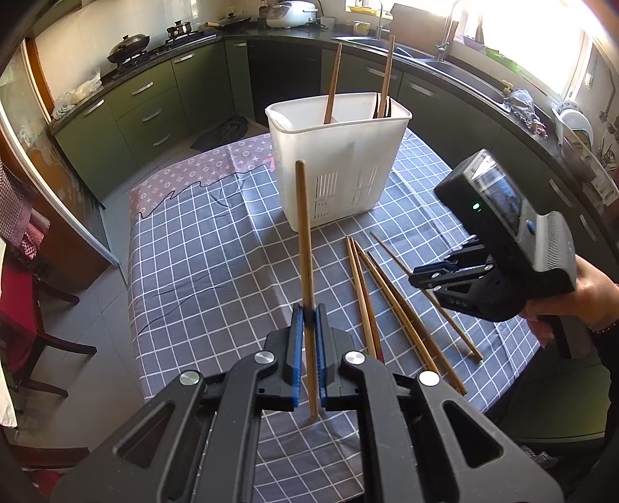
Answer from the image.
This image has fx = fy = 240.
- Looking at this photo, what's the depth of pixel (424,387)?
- 6.2 centimeters
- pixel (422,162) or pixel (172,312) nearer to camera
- pixel (172,312)
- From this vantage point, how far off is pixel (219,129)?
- 163.3 centimeters
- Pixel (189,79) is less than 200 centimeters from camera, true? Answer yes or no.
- yes
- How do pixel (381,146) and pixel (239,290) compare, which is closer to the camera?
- pixel (381,146)
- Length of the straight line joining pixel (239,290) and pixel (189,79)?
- 165.6 centimeters
